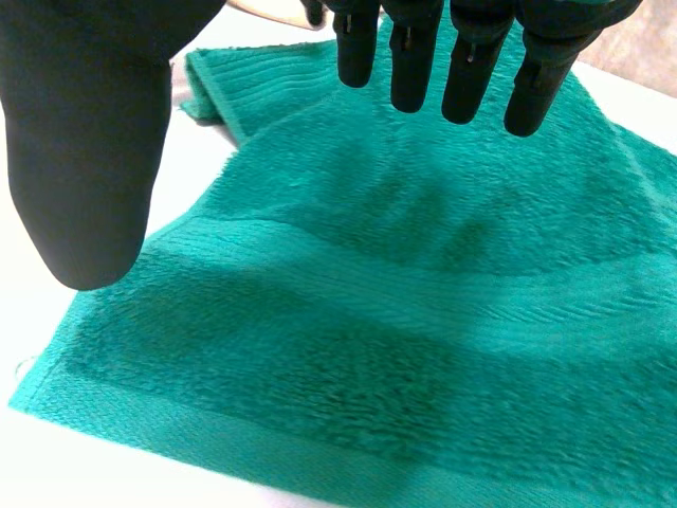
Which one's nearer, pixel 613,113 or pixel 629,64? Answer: Pixel 613,113
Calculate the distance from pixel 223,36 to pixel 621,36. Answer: 0.600 meters
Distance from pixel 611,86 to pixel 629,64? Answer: 0.103 meters
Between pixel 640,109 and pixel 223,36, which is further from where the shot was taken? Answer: Pixel 640,109
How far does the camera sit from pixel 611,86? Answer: 0.574 meters
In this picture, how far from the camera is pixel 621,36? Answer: 0.626 meters
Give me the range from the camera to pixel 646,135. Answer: 0.412 meters
